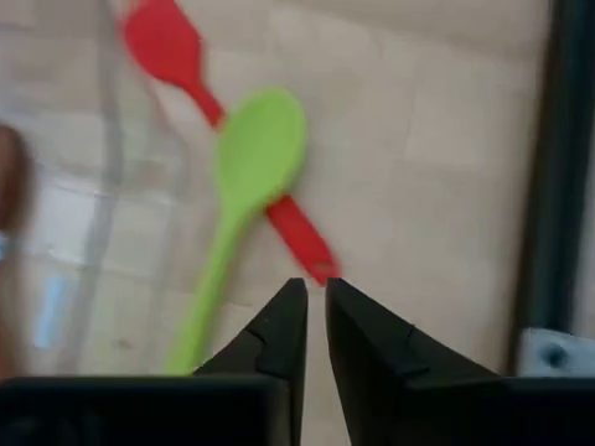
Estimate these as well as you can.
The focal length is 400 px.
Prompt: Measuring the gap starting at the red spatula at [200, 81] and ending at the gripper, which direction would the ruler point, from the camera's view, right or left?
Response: right

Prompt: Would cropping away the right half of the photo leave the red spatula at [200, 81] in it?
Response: yes

